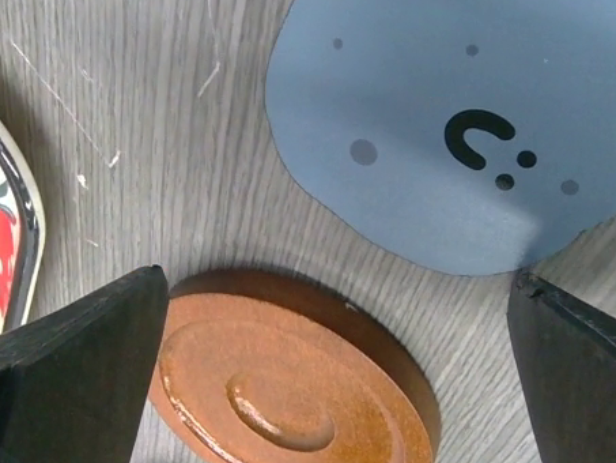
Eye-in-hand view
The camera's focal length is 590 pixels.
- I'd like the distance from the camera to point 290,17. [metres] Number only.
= 0.130
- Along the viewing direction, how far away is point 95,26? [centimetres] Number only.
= 15.5
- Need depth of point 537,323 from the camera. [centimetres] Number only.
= 12.5
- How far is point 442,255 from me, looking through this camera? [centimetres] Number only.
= 15.1
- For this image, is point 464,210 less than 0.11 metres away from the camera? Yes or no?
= No.
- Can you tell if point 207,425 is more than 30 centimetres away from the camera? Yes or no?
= No.
